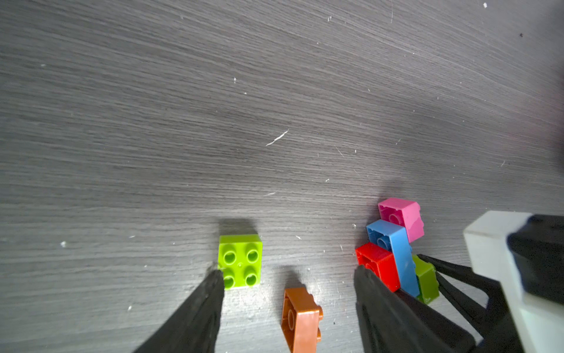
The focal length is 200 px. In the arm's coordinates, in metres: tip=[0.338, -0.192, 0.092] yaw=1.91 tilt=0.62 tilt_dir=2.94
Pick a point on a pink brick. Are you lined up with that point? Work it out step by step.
Pink brick: pixel (398, 211)
Spot straight below the gripper: (261, 248)
Gap right in the image ~ 0.128 m
Gap up in the image ~ 0.020 m
Image right, in the arm's axes = (cos(yaw), sin(yaw)) = (cos(1.91), sin(1.91)) = (-0.333, 0.943)
Image up, in the arm's axes = (-sin(yaw), cos(yaw)) = (-0.943, -0.333)
Move = gap right * image right + gap up * image up = 0.128 * (-0.333, 0.943) + 0.020 * (-0.943, -0.333) = (-0.061, 0.114) m
Target = tip + move = (0.338, -0.192) + (-0.061, 0.114) = (0.277, -0.078) m
Length of the move = sqrt((-0.061)**2 + 0.114**2) = 0.129 m
Lined up (within 0.02 m)? 0.129 >= 0.02, so no
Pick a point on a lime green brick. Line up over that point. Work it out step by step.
Lime green brick: pixel (239, 256)
Spot straight below the gripper: (261, 248)
Gap right in the image ~ -0.015 m
Gap up in the image ~ -0.004 m
Image right, in the arm's axes = (cos(yaw), sin(yaw)) = (cos(1.91), sin(1.91)) = (-0.333, 0.943)
Image up, in the arm's axes = (-sin(yaw), cos(yaw)) = (-0.943, -0.333)
Move = gap right * image right + gap up * image up = -0.015 * (-0.333, 0.943) + (-0.004) * (-0.943, -0.333) = (0.009, -0.013) m
Target = tip + move = (0.338, -0.192) + (0.009, -0.013) = (0.347, -0.205) m
Length of the move = sqrt(0.009**2 + (-0.013)**2) = 0.016 m
Lined up to begin with (within 0.02 m)? 0.016 < 0.02, so yes
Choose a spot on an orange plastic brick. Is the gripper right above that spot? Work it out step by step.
Orange plastic brick: pixel (302, 313)
Spot straight below the gripper: (261, 248)
Gap right in the image ~ 0.029 m
Gap up in the image ~ -0.044 m
Image right, in the arm's axes = (cos(yaw), sin(yaw)) = (cos(1.91), sin(1.91)) = (-0.333, 0.943)
Image up, in the arm's axes = (-sin(yaw), cos(yaw)) = (-0.943, -0.333)
Move = gap right * image right + gap up * image up = 0.029 * (-0.333, 0.943) + (-0.044) * (-0.943, -0.333) = (0.032, 0.042) m
Target = tip + move = (0.338, -0.192) + (0.032, 0.042) = (0.370, -0.150) m
Length of the move = sqrt(0.032**2 + 0.042**2) = 0.053 m
Lined up (within 0.02 m)? 0.053 >= 0.02, so no
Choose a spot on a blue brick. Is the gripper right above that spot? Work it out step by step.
Blue brick: pixel (386, 234)
Spot straight below the gripper: (261, 248)
Gap right in the image ~ 0.113 m
Gap up in the image ~ 0.001 m
Image right, in the arm's axes = (cos(yaw), sin(yaw)) = (cos(1.91), sin(1.91)) = (-0.333, 0.943)
Image up, in the arm's axes = (-sin(yaw), cos(yaw)) = (-0.943, -0.333)
Move = gap right * image right + gap up * image up = 0.113 * (-0.333, 0.943) + 0.001 * (-0.943, -0.333) = (-0.039, 0.106) m
Target = tip + move = (0.338, -0.192) + (-0.039, 0.106) = (0.299, -0.086) m
Length of the move = sqrt((-0.039)**2 + 0.106**2) = 0.113 m
Lined up (within 0.02 m)? 0.113 >= 0.02, so no
